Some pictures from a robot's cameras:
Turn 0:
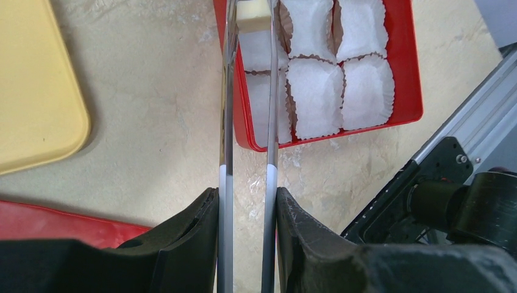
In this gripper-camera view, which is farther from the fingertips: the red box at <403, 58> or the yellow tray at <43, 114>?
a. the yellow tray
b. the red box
b.
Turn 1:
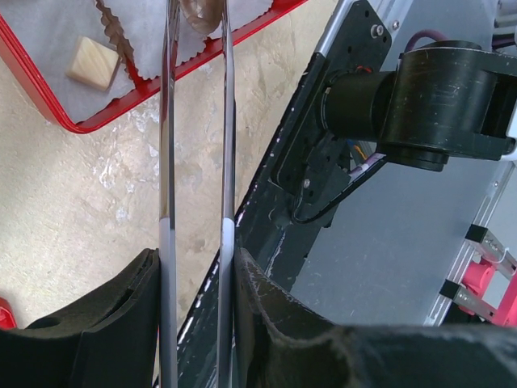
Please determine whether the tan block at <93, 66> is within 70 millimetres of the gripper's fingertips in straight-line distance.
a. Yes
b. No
b.
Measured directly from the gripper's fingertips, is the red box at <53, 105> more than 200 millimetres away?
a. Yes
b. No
b.
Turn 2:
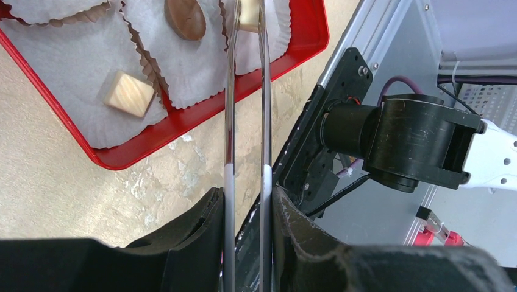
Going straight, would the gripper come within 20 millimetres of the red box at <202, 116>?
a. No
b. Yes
a.
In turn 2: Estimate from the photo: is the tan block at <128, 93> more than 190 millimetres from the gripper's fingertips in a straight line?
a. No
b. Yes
a.
